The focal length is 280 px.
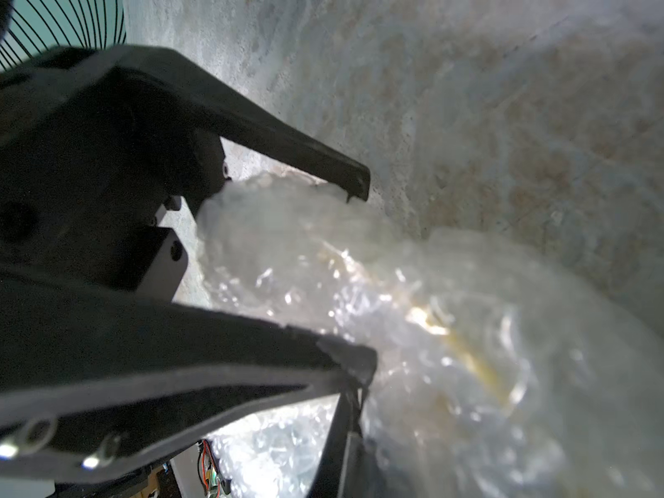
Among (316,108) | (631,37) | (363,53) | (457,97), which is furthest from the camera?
(316,108)

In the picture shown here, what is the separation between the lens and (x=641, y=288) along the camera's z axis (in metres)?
0.063

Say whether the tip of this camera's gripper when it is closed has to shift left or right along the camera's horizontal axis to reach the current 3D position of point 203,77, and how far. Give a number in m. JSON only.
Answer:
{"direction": "left", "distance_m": 0.047}

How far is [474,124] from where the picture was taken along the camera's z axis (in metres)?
0.086

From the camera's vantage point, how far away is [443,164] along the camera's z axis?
95mm

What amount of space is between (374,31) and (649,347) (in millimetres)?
126

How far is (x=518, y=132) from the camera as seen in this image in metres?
0.077

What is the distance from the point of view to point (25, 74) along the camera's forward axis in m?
0.071

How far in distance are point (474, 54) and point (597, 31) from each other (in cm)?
3.0

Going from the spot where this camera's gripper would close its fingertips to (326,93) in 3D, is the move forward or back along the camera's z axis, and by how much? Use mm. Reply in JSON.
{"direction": "forward", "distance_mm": 35}

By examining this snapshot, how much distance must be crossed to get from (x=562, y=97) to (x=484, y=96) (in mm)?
21

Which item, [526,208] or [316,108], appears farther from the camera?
[316,108]

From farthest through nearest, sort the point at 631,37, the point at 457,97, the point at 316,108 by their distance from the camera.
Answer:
the point at 316,108
the point at 457,97
the point at 631,37

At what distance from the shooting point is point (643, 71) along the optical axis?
0.189 ft

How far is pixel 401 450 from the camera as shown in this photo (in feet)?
0.214

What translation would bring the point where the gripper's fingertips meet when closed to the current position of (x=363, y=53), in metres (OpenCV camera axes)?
(0.004, -0.124, 0.017)

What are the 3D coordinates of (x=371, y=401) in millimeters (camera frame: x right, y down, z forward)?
(11, 38, 73)

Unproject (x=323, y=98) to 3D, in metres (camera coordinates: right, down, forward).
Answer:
(-0.003, -0.066, 0.132)

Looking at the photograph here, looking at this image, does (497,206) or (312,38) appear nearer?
(497,206)

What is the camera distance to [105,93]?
78 millimetres

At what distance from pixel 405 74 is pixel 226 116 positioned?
2.53 inches

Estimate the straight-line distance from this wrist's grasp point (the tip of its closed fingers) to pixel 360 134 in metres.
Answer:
0.099

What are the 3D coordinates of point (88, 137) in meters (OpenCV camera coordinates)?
(-0.061, -0.026, 0.075)

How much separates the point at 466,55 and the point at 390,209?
0.054 metres

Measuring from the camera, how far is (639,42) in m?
0.057

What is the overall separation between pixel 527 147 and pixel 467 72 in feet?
0.096

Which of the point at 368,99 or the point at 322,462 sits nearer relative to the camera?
the point at 322,462
